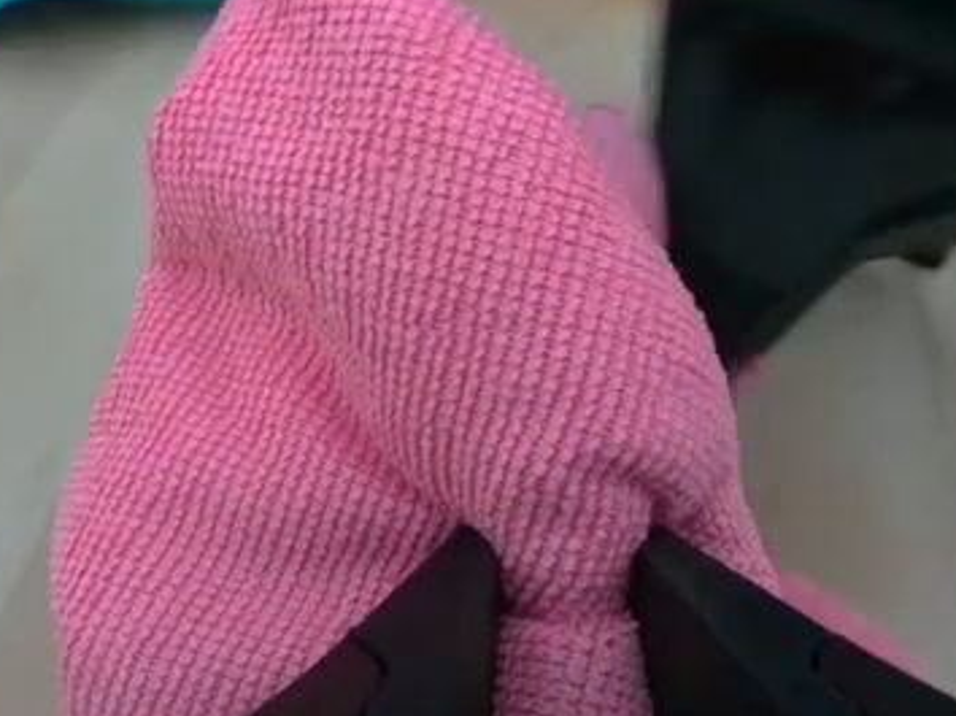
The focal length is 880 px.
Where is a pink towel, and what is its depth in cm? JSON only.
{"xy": [419, 363], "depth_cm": 9.8}
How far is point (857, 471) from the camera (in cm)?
19.8
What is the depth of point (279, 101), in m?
0.106
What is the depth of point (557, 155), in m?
0.098
